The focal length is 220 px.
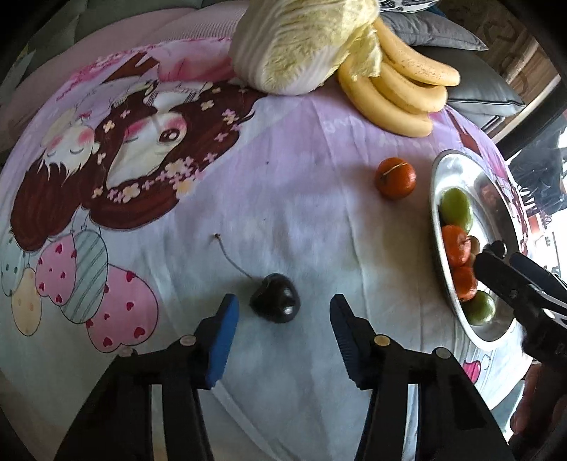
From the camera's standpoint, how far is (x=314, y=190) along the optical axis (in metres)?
0.165

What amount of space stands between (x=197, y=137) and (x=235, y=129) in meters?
0.034

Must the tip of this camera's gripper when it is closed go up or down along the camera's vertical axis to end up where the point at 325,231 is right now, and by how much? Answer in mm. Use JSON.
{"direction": "up", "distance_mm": 44}

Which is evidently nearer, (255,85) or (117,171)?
(117,171)

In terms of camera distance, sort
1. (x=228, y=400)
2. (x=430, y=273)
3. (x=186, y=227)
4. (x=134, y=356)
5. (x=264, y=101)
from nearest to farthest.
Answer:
(x=134, y=356) → (x=228, y=400) → (x=186, y=227) → (x=430, y=273) → (x=264, y=101)

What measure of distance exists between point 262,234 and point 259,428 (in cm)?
13.7

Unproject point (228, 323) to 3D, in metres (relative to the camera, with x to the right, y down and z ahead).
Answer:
(-0.025, 0.038, 0.096)

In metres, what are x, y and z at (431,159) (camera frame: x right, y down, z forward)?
(0.192, -0.109, 0.216)

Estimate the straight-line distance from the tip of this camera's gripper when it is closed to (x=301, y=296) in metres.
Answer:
0.016

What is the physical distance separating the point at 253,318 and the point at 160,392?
8.5cm

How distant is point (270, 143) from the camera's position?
0.171 m

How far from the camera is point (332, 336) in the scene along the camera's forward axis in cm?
13.5

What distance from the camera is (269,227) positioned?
0.150m

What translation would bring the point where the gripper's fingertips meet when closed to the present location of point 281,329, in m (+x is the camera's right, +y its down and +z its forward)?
(-0.001, 0.020, 0.000)

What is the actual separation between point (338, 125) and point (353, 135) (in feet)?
0.058

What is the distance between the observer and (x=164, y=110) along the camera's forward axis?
16.5 centimetres

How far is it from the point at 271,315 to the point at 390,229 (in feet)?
0.398

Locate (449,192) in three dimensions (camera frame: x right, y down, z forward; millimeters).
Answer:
(172, -53, 170)

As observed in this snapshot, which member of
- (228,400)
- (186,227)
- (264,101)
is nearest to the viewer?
(228,400)

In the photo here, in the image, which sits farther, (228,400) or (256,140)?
(256,140)

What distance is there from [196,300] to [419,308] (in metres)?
0.172

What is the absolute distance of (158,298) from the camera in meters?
0.123

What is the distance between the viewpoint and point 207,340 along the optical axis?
2.99 inches

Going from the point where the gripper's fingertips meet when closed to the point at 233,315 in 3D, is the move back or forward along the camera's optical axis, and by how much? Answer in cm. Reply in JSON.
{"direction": "back", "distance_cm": 2.6}

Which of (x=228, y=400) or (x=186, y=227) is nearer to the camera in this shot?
(x=228, y=400)

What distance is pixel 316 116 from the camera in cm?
18.9

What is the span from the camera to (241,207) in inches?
5.95
